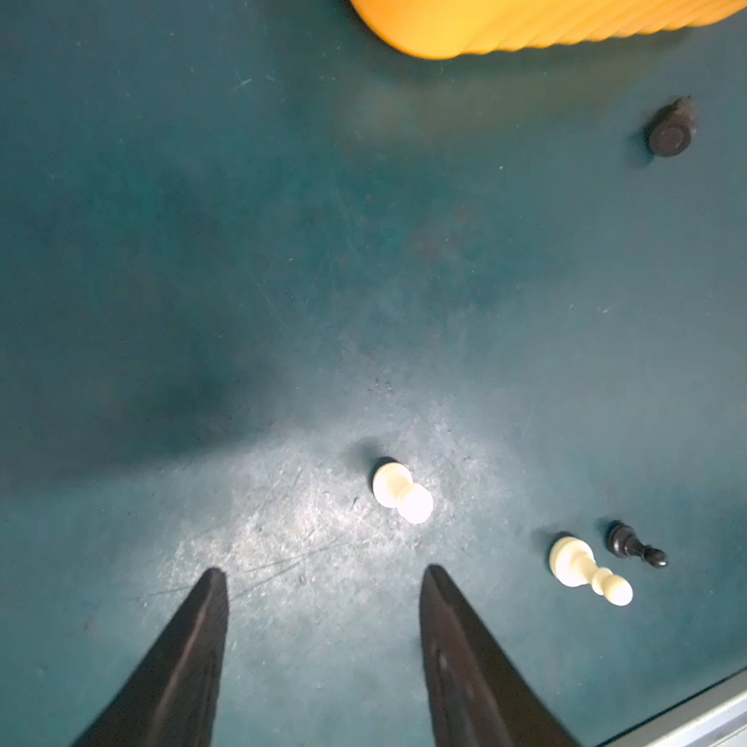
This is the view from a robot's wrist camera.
(1) If someone named the wrong side of the white pawn near (573,566) for the small cream-white plastic pawn near (399,493) from the camera's view, which side would a correction say: right or left?
Solution: left
(2) If x-coordinates increased from the right edge toward the left edge, would the white pawn near (573,566) have a lower x-coordinate than the small cream-white plastic pawn near (399,493)?
Solution: yes
